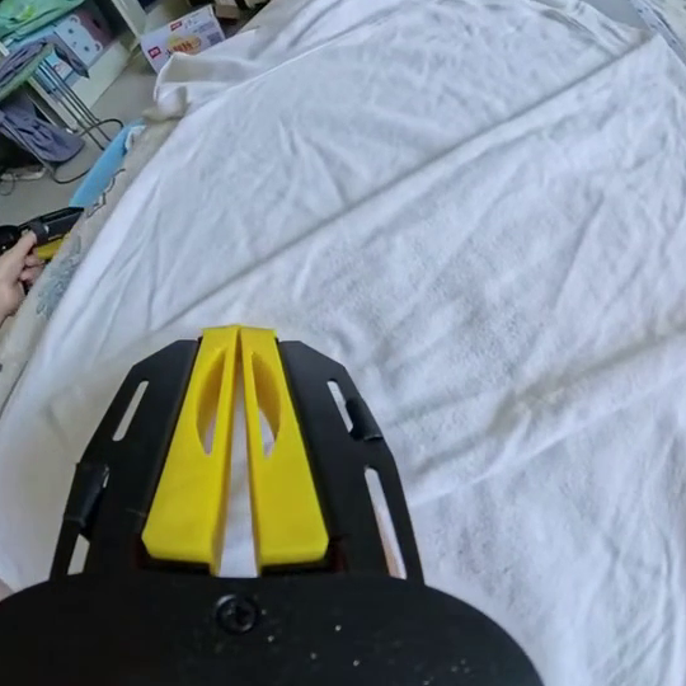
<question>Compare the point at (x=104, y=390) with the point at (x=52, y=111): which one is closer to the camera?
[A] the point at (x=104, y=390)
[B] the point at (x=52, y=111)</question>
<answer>[A] the point at (x=104, y=390)</answer>
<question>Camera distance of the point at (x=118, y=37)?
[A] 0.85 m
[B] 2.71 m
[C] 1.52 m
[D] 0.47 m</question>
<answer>[C] 1.52 m</answer>
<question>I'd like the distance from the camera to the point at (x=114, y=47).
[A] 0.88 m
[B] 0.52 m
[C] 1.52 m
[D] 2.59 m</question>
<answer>[C] 1.52 m</answer>
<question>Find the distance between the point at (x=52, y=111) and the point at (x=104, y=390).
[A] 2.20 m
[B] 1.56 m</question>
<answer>[A] 2.20 m</answer>
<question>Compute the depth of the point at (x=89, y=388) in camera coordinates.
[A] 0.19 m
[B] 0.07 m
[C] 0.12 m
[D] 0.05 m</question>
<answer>[A] 0.19 m</answer>
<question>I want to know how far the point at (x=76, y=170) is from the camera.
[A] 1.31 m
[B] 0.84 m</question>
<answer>[A] 1.31 m</answer>
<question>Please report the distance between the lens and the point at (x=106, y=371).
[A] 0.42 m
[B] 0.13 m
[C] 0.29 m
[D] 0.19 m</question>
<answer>[D] 0.19 m</answer>
